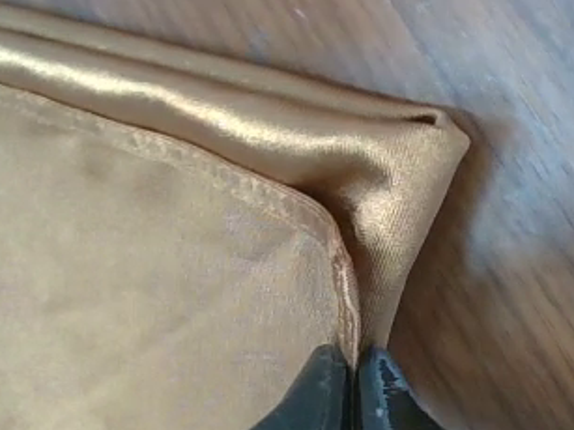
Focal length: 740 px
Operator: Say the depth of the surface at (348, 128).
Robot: 5.8in
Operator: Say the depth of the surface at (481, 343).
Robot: 5.7in
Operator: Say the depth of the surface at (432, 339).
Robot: 5.9in
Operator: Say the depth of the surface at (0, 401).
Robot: 9.7in
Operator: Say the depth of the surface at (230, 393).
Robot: 7.3in
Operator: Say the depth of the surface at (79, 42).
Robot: 7.6in
